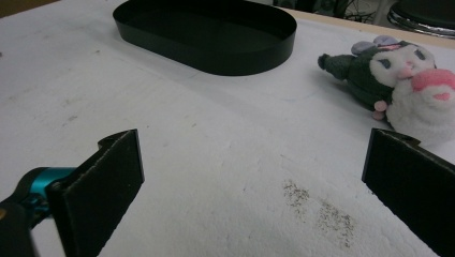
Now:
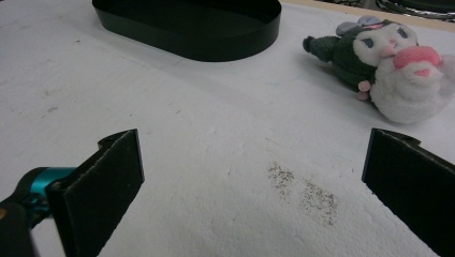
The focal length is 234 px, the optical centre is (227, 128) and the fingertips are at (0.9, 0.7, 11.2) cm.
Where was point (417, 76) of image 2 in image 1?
[437, 100]
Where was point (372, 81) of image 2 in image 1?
[388, 102]
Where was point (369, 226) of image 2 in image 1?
[387, 250]
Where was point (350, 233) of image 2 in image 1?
out of view
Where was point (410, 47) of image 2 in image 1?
[428, 70]
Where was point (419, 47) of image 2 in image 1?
[437, 70]
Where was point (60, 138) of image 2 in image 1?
[80, 147]
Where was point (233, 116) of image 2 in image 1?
[248, 131]
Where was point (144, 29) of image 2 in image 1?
[162, 42]
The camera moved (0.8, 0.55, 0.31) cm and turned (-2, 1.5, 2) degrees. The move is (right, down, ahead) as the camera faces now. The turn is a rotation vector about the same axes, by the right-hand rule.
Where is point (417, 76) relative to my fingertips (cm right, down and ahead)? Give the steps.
In image 1: (437, 100)
Lens distortion: small
Without the rotation = (437, 100) rotated by (2, -1.5, -2) degrees = (426, 85)
Shift in x = 426 - 417 = 9 px, too small to triangulate
Depth by eye: about 15.3 cm
Right of the camera: about 12.6 cm
Down from the camera: about -3.4 cm
From the fingertips = (right, down, depth) - fingertips = (12.6, -3.4, 15.3) - (0.9, 0.7, 11.2) = (11.7, -4.1, 4.1) cm
Between the fingers? no
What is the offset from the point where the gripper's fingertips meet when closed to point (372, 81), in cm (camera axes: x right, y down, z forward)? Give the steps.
In image 1: (388, 102)
Lens distortion: small
Without the rotation = (388, 102) rotated by (2, -1.5, -2) degrees = (379, 89)
Shift in y = 89 - 81 = 8 px, too small to triangulate
Depth by eye: about 19.1 cm
Right of the camera = (x - centre x) * depth / focal length = (372 - 227) * 19.1 / 234 = 11.8 cm
Down from the camera = (y - centre y) * depth / focal length = (81 - 128) * 19.1 / 234 = -3.8 cm
From the fingertips = (right, down, depth) - fingertips = (11.8, -3.8, 19.1) - (0.9, 0.7, 11.2) = (10.9, -4.5, 7.9) cm
Between the fingers? no
